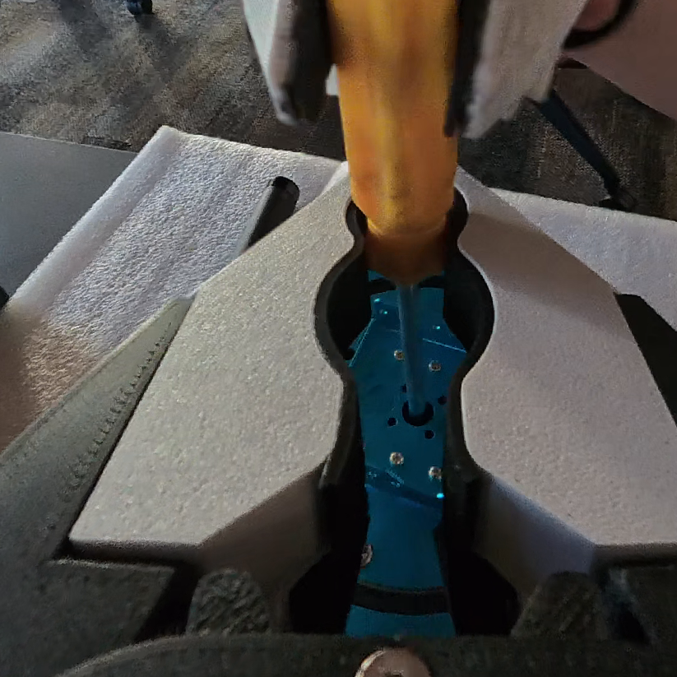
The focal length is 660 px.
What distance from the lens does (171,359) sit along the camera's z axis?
0.296ft

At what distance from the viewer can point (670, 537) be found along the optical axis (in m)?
0.07

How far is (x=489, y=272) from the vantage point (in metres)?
0.10

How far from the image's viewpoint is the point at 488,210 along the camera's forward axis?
110 mm

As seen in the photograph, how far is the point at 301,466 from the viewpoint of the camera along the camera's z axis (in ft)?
0.25

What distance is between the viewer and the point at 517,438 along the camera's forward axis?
7.5 cm

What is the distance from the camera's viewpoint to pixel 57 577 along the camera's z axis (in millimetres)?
70

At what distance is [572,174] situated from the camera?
126.6cm

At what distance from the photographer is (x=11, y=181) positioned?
36.9 cm
